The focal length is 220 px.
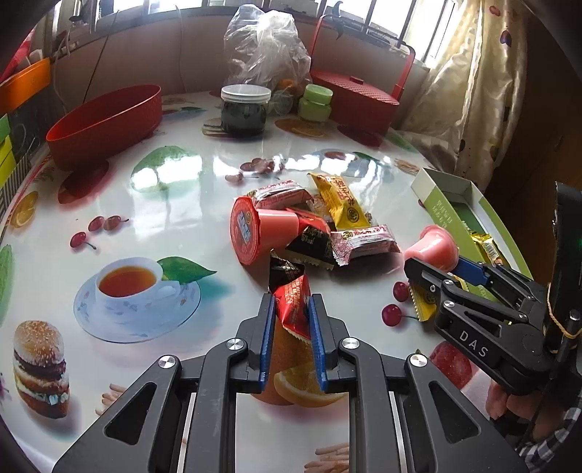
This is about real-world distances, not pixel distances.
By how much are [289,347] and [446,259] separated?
0.475 feet

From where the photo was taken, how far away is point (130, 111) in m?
0.193

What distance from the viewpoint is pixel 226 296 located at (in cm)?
14.4

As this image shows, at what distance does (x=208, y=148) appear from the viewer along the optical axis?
0.803 feet

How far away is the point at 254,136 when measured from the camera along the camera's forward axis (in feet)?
0.919

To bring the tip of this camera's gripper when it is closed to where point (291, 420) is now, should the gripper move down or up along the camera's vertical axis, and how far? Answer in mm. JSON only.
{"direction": "down", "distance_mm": 71}

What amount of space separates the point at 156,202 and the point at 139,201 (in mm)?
21

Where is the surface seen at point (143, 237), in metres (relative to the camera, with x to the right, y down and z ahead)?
(-0.121, -0.006, 0.157)

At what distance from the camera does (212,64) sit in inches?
14.36

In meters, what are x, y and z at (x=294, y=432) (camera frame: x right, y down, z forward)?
(0.003, 0.114, 0.099)

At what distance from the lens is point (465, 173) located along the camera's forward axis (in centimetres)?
51.5

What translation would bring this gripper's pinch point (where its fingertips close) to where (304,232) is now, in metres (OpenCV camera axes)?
(0.011, -0.043, 0.035)

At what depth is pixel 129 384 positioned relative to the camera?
0.093m

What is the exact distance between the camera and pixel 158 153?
0.226 metres

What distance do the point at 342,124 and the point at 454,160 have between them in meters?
0.435

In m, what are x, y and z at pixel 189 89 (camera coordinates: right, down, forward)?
(-0.232, -0.360, 0.391)

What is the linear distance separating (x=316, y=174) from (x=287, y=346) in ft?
0.545

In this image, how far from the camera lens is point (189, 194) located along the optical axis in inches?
7.62

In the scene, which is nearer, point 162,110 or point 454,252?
point 454,252

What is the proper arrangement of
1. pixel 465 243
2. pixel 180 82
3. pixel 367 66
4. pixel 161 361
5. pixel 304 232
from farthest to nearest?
1. pixel 367 66
2. pixel 180 82
3. pixel 465 243
4. pixel 304 232
5. pixel 161 361

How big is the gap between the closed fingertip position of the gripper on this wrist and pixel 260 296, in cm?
2.7

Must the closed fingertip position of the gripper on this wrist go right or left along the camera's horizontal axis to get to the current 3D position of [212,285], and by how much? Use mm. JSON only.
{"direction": "left", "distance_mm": 53}

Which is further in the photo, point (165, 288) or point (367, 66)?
point (367, 66)

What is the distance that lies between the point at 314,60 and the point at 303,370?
0.609m

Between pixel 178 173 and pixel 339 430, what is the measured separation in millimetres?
268

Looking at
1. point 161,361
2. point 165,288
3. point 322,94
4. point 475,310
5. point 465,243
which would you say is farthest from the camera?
point 322,94

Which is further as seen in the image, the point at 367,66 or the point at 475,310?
the point at 367,66
